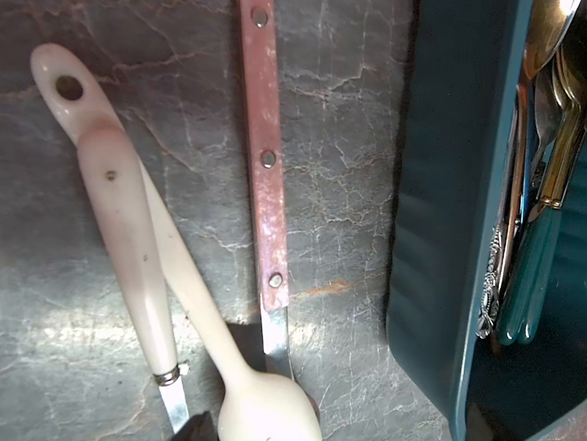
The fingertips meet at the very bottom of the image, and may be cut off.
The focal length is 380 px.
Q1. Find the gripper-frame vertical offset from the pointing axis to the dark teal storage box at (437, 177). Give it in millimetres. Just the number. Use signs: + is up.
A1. 33

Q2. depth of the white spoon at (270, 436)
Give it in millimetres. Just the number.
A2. 151

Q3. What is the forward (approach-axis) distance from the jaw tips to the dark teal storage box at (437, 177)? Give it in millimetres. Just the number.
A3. 82

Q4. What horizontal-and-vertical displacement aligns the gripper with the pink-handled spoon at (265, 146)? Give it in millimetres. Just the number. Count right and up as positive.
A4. [-29, 47]

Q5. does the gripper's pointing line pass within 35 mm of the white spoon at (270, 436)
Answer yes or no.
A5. No

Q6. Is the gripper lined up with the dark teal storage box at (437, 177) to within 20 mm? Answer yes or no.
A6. No

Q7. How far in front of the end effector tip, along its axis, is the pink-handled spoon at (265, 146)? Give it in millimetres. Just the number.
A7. 73

